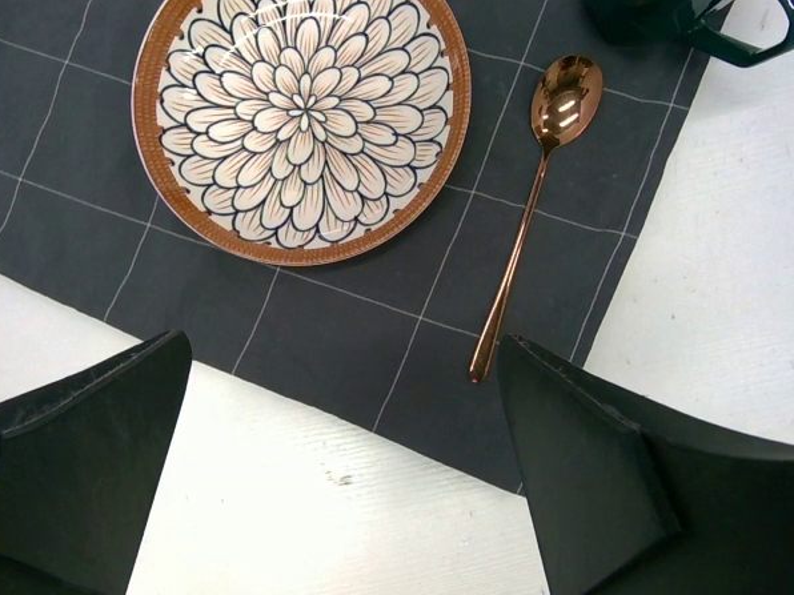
Input: In a mirrored, selfie-style preview of this shot, which way from the cup seen at (688,3) is the copper spoon seen at (528,209): left or right? Return JSON.
Output: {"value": "right"}
Input: Counting pixel columns from the left edge, does the copper spoon seen at (528,209) sit in a higher-numbered column than the cup seen at (688,3)? Return JSON.
Output: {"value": "no"}
